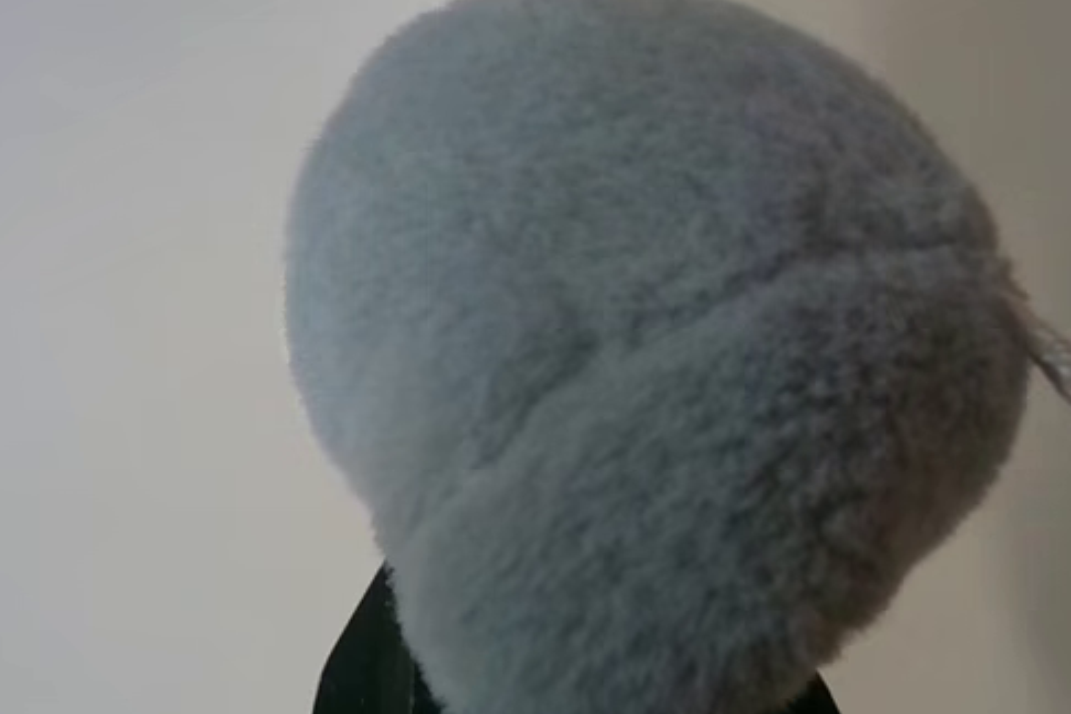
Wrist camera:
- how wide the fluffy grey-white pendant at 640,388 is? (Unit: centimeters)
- 5.9 cm
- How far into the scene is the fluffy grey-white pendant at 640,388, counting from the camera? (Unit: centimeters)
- 5.7 cm
